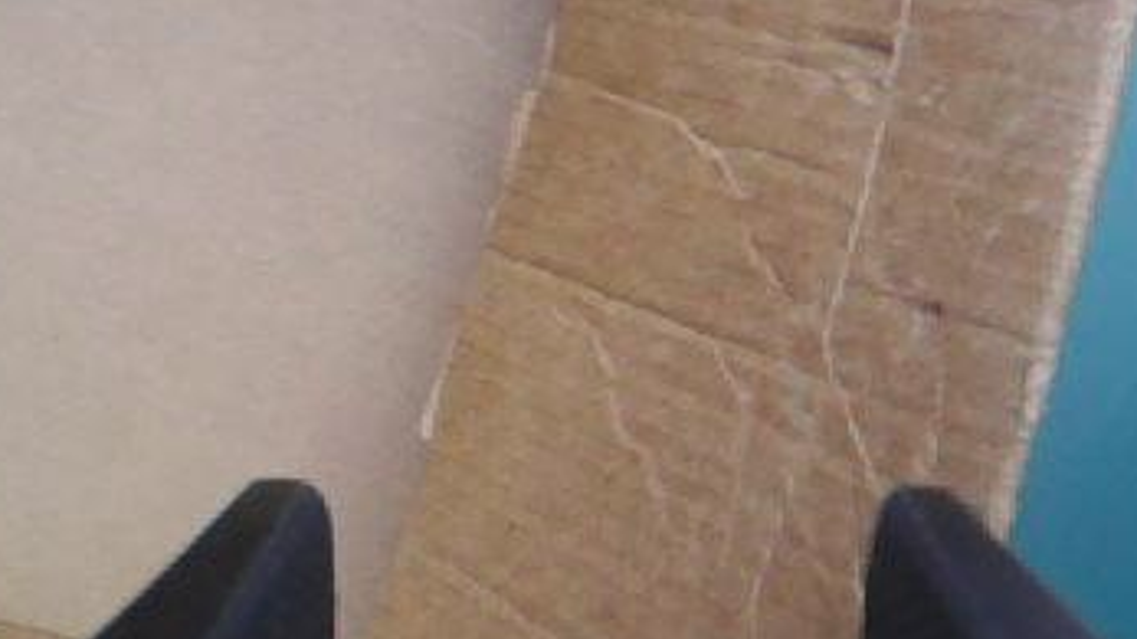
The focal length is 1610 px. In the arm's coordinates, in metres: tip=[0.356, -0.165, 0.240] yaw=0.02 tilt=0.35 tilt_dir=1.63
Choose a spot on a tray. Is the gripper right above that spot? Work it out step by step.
Tray: at (31, 57)
Going straight down, the gripper lands at: (596, 343)
Error right in the image ~ -0.102 m
Error up in the image ~ 0.049 m
Image right, in the arm's axes = (cos(yaw), sin(yaw)) = (cos(0.02), sin(0.02)) = (1.000, 0.020)
Image up, in the arm's axes = (-sin(yaw), cos(yaw)) = (-0.020, 1.000)
Move = error right * image right + error up * image up = -0.102 * (1.000, 0.020) + 0.049 * (-0.020, 1.000) = (-0.103, 0.047) m
New position = tip + move = (0.356, -0.165) + (-0.103, 0.047) = (0.253, -0.118) m
Distance to move = sqrt((-0.103)**2 + 0.047**2) = 0.113 m
Lined up (within 0.02 m)? 0.113 >= 0.02, so no
